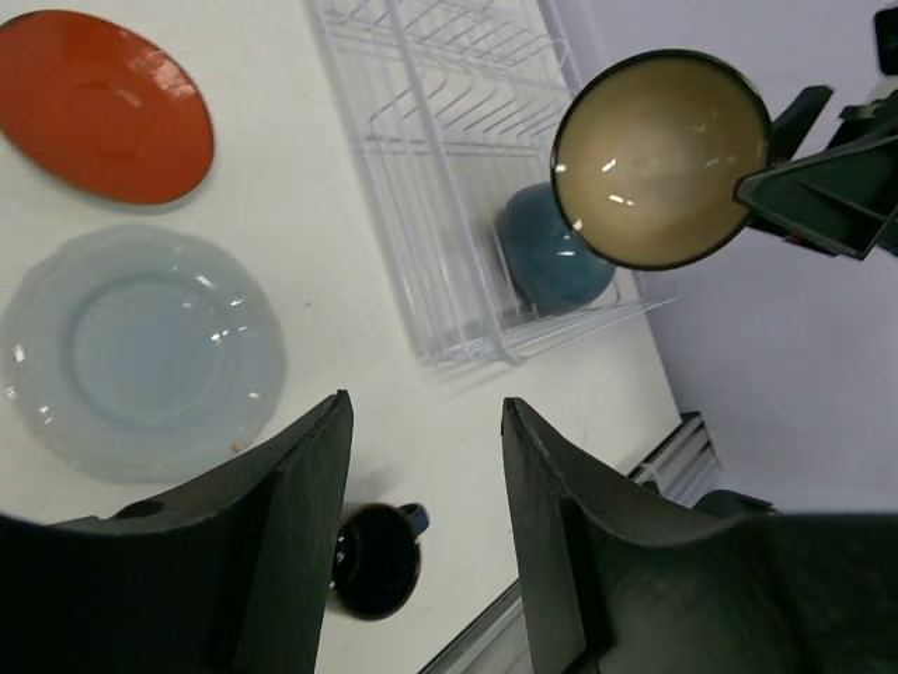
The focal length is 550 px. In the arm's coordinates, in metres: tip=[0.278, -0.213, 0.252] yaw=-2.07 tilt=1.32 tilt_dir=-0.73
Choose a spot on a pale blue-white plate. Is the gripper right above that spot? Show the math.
Pale blue-white plate: pixel (145, 358)
Where the gripper would land: (171, 470)
Gap right in the picture ≈ -0.024 m
Gap up in the picture ≈ 0.062 m
Picture right, in the arm's axes = (cos(yaw), sin(yaw)) = (cos(-2.07), sin(-2.07)) = (-0.479, -0.878)
Picture up, in the arm's axes = (-sin(yaw), cos(yaw)) = (0.878, -0.479)
Move = gap right × picture right + gap up × picture up = -0.024 × (-0.479, -0.878) + 0.062 × (0.878, -0.479) = (0.066, -0.009) m
New position = tip + move = (0.278, -0.213) + (0.066, -0.009) = (0.344, -0.222) m
Distance to move = √(0.066² + (-0.009)²) = 0.067 m
Lined up (within 0.02 m)? 0.067 ≥ 0.02, so no
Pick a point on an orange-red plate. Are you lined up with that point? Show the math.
Orange-red plate: pixel (98, 104)
Where the gripper would land: (171, 470)
Gap right in the picture ≈ -0.079 m
Gap up in the picture ≈ 0.209 m
Picture right, in the arm's axes = (cos(yaw), sin(yaw)) = (cos(-2.07), sin(-2.07)) = (-0.479, -0.878)
Picture up, in the arm's axes = (-sin(yaw), cos(yaw)) = (0.878, -0.479)
Move = gap right × picture right + gap up × picture up = -0.079 × (-0.479, -0.878) + 0.209 × (0.878, -0.479) = (0.221, -0.031) m
New position = tip + move = (0.278, -0.213) + (0.221, -0.031) = (0.499, -0.244) m
Distance to move = √(0.221² + (-0.031)²) = 0.223 m
Lined up (within 0.02 m)? 0.223 ≥ 0.02, so no
